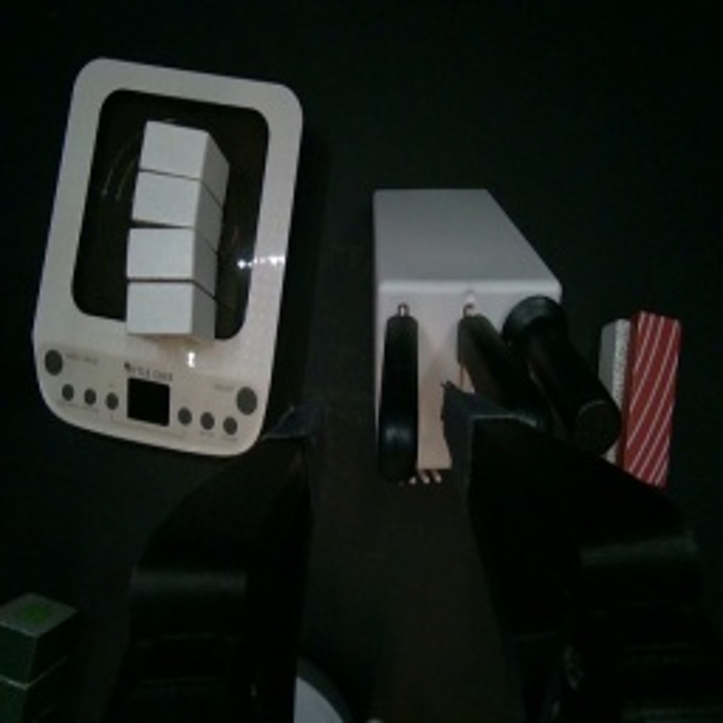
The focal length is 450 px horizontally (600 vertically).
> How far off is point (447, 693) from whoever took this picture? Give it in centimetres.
26.3
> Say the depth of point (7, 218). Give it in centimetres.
28.5
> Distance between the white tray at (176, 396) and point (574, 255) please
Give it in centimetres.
24.5
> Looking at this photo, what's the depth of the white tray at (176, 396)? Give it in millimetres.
252
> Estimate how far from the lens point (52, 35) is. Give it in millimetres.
293
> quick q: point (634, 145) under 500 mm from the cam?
Yes.
